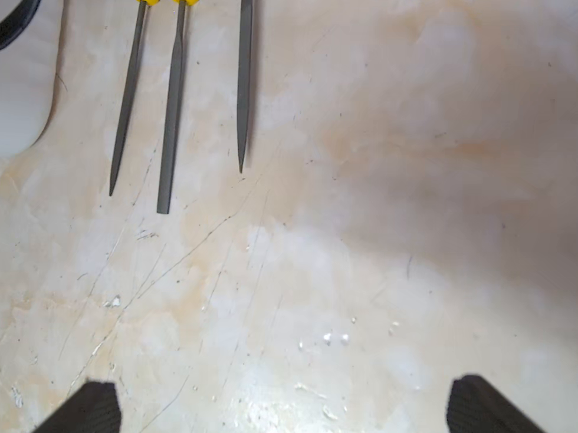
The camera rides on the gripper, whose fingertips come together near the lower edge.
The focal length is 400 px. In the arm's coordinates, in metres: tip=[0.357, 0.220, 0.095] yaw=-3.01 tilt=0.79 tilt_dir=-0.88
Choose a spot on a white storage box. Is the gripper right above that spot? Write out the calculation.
White storage box: at (2, 83)
Where the gripper would land: (373, 348)
Error right in the image ≈ -0.218 m
Error up in the image ≈ 0.137 m
Image right, in the arm's axes = (cos(yaw), sin(yaw)) = (cos(-3.01), sin(-3.01)) = (-0.991, -0.131)
Image up, in the arm's axes = (-sin(yaw), cos(yaw)) = (0.131, -0.991)
Move = error right · image right + error up · image up = -0.218 · (-0.991, -0.131) + 0.137 · (0.131, -0.991) = (0.234, -0.107) m
New position = tip + move = (0.357, 0.220) + (0.234, -0.107) = (0.591, 0.113) m
Length of the move = √(0.234² + (-0.107)²) = 0.257 m
Lined up (within 0.02 m)? 0.257 ≥ 0.02, so no
